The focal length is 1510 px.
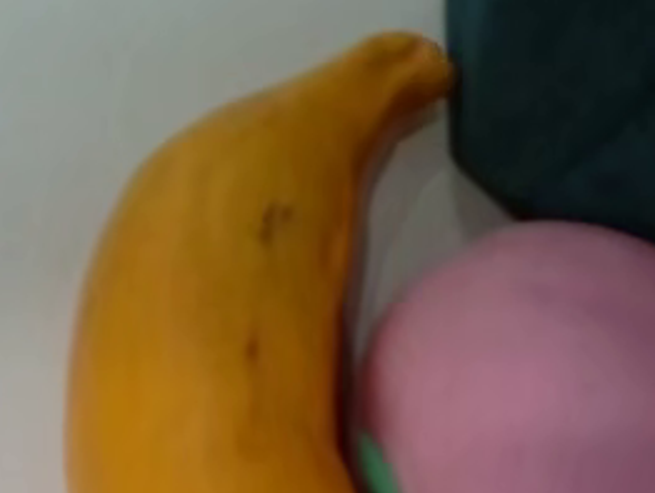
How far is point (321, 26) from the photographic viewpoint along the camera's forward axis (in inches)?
8.80

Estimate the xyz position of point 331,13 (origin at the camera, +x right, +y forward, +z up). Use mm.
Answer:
(1, 224, 35)

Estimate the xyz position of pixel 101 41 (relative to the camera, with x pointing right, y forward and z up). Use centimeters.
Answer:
(-3.3, 22.1, 3.0)

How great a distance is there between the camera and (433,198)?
0.216m

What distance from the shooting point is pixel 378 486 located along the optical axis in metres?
0.168

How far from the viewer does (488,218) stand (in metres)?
0.215

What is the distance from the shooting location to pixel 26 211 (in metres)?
0.213

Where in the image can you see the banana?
(218, 459)

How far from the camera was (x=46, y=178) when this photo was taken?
0.214 meters

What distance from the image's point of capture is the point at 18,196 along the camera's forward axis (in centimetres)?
21.3

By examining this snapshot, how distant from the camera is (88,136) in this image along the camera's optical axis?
21.6 cm
